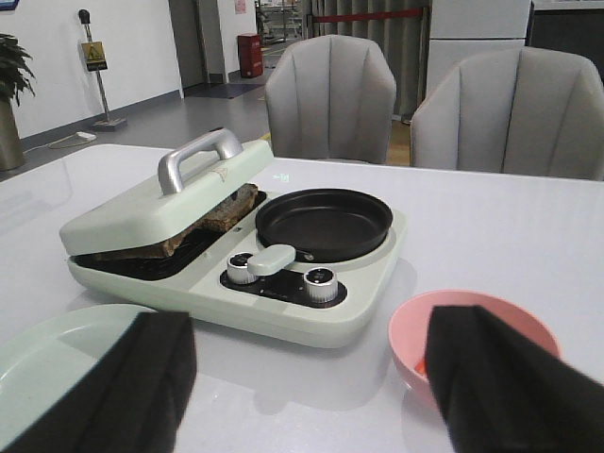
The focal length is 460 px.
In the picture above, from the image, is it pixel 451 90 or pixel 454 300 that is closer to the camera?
pixel 454 300

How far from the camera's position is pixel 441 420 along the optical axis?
0.38 meters

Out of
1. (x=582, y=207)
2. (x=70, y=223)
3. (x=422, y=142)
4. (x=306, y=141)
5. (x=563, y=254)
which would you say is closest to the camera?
(x=70, y=223)

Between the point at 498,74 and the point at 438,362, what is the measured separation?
1.31 metres

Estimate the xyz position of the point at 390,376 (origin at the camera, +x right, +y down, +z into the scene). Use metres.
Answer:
(0.083, 0.146, 0.425)

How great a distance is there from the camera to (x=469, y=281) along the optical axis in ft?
1.82

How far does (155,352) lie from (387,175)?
0.82 meters

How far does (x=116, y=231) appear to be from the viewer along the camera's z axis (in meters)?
0.47

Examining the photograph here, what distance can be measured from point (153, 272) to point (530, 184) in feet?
2.13

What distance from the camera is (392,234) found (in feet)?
1.78

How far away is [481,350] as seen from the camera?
0.282 ft

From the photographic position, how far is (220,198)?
1.696ft

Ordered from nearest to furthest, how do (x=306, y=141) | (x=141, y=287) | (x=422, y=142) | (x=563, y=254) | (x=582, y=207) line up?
(x=141, y=287), (x=563, y=254), (x=582, y=207), (x=422, y=142), (x=306, y=141)

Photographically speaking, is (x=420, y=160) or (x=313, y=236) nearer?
(x=313, y=236)

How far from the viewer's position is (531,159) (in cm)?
121.8

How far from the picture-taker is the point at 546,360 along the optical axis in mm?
75

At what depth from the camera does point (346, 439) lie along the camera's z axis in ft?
1.22

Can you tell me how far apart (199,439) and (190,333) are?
0.32m

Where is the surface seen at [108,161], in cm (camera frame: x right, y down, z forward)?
(-42.4, -11.9, 103.5)

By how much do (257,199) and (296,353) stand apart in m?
0.26

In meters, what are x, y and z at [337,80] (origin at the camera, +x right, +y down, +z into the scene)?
(0.145, -0.517, 1.783)

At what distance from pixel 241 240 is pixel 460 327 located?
466 millimetres

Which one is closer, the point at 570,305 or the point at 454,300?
the point at 454,300
